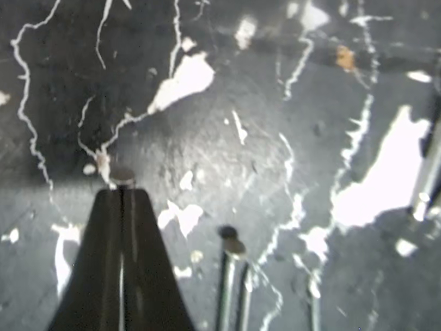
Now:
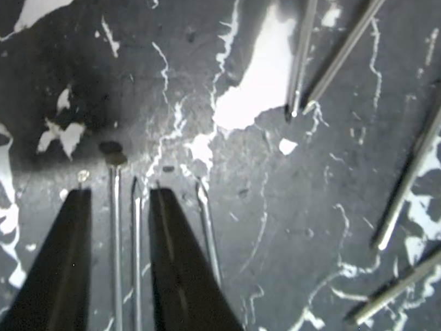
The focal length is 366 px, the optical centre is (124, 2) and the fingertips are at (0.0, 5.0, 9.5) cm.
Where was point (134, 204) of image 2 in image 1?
[244, 290]
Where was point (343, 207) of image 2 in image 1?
out of view
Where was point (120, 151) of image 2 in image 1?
[235, 236]
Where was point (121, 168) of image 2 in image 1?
[235, 253]
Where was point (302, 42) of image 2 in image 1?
[434, 145]
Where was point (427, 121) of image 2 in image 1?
out of view
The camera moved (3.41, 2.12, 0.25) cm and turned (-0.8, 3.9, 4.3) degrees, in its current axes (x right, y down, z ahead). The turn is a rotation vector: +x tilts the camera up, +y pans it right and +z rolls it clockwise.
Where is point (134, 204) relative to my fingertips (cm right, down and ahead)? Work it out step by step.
In image 1: (244, 290)
Lens distortion: small
Without the rotation = (244, 290) rotated by (0.8, -3.9, -4.3) degrees = (236, 267)
Disparity in x = 236 - 134 = 102 px
Pixels from centre = 236 - 124 = 112 px
Depth = (focal length · move right - pixels from centre · move ahead) / disparity = (366 · 3.41 - 112 · 0.25) / 102 = (1248.06 - 28) / 102 = 1220.06 / 102 = 12.0 cm
Right of the camera ≈ 0.4 cm
Down from the camera ≈ 6.2 cm
Offset = (right, down, depth) - fingertips = (0.4, 6.2, 12.0) - (0.0, 5.0, 9.5) = (0.4, 1.2, 2.5) cm
Is that point where the fingertips would close? no
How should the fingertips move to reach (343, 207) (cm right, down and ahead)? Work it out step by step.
In image 1: out of view, so can't triangulate
Depth ≈ 13.3 cm
Right of the camera ≈ 8.0 cm
Down from the camera ≈ 7.0 cm
Offset = (right, down, depth) - fingertips = (8.0, 7.0, 13.3) - (0.0, 5.0, 9.5) = (8.0, 2.0, 3.8) cm
Is that point where the fingertips would close? no
